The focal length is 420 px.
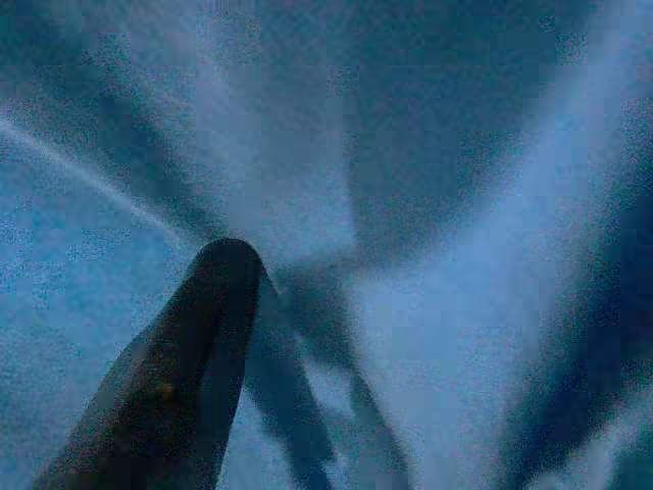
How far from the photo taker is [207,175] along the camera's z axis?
3.45 inches

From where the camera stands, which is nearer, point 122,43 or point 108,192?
point 122,43

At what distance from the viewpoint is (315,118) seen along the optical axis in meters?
0.076

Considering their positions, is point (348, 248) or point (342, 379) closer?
point (348, 248)

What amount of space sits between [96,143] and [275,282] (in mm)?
48

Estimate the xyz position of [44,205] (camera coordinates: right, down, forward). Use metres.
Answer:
(-0.064, -0.009, 0.093)

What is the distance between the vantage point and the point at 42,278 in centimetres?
9.8

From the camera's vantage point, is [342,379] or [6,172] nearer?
[6,172]

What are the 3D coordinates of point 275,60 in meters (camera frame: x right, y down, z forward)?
(-0.009, -0.032, 0.071)

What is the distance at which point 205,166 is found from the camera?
8.7 cm

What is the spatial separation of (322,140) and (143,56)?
0.035 meters

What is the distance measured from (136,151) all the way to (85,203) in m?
0.020

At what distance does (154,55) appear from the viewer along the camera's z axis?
0.072 metres

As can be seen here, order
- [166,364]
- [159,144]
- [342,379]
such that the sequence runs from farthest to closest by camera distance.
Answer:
[342,379]
[159,144]
[166,364]

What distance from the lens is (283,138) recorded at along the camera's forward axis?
0.079 metres

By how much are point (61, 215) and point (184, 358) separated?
0.189 ft

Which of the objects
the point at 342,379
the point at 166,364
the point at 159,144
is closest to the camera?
the point at 166,364

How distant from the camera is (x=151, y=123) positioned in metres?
0.081

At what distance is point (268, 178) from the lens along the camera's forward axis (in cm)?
8.5

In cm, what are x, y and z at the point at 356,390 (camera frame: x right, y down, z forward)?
(0.8, 3.9, 11.3)

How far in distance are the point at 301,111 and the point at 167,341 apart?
0.150 feet

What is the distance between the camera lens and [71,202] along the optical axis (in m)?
0.094
